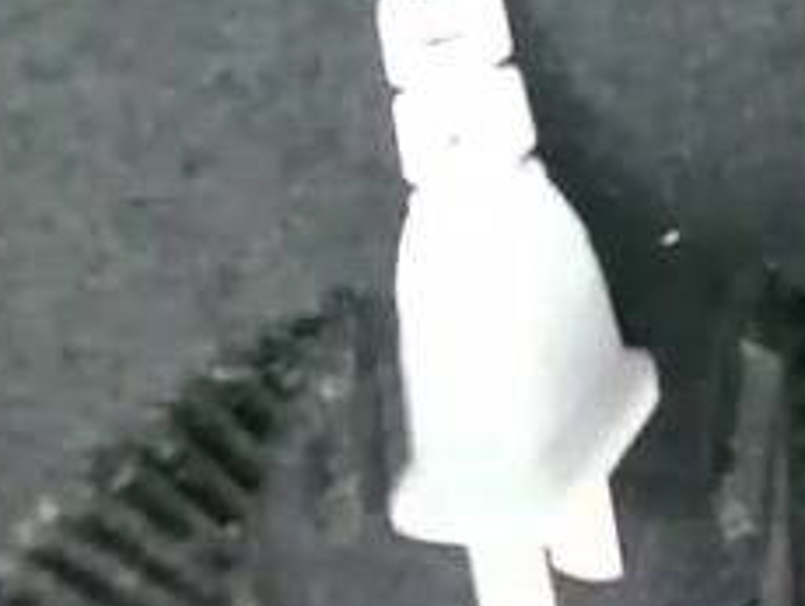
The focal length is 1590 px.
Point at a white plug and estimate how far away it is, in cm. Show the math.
Position in the image: (530, 394)
Opposite edges: (400, 326), (613, 321)
Size in the image = √((613 − 400)² + (326 − 321)²) = 213 px
Real size ≈ 1.6 cm
Distance = focal length × real size ÷ size in the image = 1590 × 1.6 ÷ 213 = 11.9 cm
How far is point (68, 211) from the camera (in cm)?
12.7
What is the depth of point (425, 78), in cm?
11.6
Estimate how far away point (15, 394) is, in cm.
13.7
